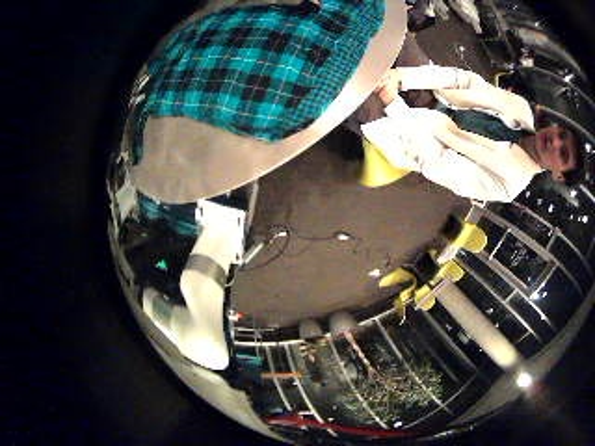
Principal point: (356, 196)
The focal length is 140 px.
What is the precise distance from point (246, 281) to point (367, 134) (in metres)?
1.859

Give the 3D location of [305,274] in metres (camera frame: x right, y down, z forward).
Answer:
(-0.583, 0.886, 1.412)

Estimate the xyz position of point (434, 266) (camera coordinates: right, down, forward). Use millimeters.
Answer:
(1545, 1407, 2391)

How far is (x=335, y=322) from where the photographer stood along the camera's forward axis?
2.074m

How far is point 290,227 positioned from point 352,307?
2.343 meters

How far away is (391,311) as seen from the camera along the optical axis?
279.8 centimetres

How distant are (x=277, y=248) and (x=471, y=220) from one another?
12.349 ft

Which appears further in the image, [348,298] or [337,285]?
[348,298]

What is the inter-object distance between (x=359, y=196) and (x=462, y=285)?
396.4 centimetres

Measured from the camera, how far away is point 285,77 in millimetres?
159

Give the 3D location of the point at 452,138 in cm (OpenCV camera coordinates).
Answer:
(34.0, -20.6, 41.2)

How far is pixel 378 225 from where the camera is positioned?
5.023ft

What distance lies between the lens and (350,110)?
23.6 centimetres

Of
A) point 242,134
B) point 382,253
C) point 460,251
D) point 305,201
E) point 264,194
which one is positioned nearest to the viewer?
point 242,134

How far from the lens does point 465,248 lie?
81.85 inches

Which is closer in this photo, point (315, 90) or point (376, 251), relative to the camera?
point (315, 90)

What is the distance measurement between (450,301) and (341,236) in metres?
3.067

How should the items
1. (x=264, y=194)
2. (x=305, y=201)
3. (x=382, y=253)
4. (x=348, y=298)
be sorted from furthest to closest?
(x=348, y=298), (x=382, y=253), (x=305, y=201), (x=264, y=194)

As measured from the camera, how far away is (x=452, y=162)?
0.402 meters

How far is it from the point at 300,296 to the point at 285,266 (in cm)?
70.0

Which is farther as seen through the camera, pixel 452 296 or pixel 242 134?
pixel 452 296

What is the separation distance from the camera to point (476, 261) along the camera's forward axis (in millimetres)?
2591

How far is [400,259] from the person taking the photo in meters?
2.128
